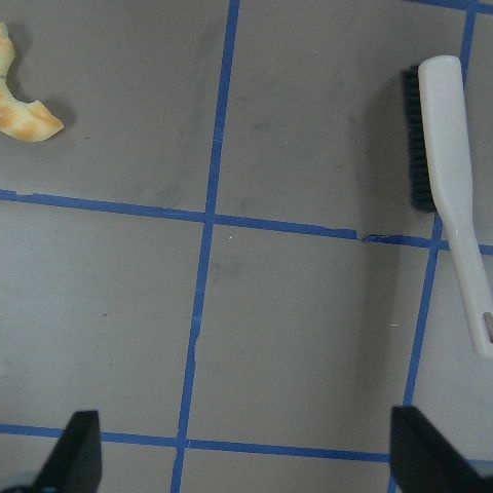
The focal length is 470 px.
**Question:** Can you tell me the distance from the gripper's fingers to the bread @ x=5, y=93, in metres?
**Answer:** The distance separating the bread @ x=5, y=93 from the fingertips is 0.396 m.

